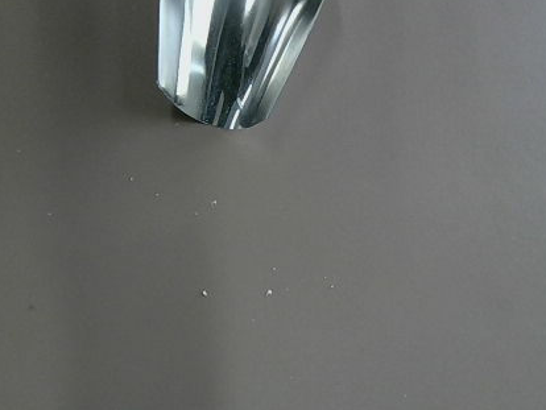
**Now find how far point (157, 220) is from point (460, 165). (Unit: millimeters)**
~188 millimetres

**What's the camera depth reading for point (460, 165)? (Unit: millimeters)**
Depth: 366 millimetres.

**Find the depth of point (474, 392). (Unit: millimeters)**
Somewhere near 370 millimetres.

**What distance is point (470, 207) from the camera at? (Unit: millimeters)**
366 millimetres.

